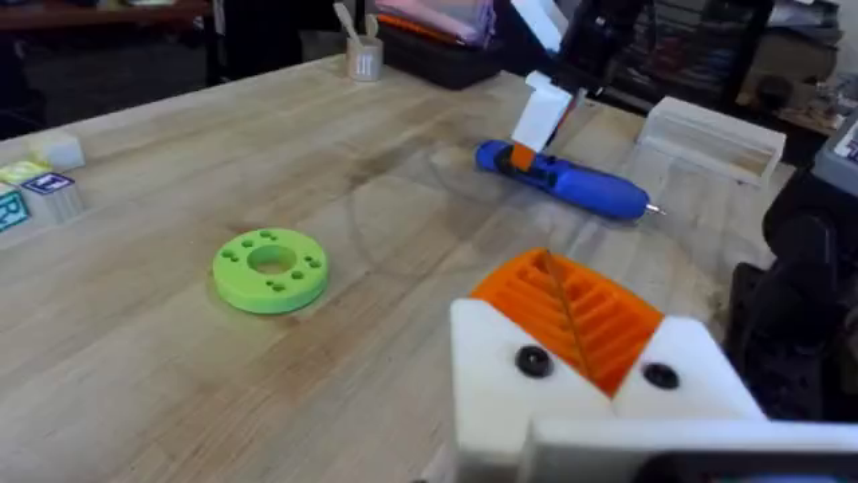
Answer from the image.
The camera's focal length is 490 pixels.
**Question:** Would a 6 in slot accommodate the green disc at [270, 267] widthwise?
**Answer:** Yes

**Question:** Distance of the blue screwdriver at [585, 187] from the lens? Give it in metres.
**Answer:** 0.549 m

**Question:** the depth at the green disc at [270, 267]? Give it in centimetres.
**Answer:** 39.9 cm

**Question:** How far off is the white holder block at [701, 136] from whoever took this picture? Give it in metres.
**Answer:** 0.719 m

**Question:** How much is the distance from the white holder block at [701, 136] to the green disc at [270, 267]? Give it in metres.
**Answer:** 0.648 m

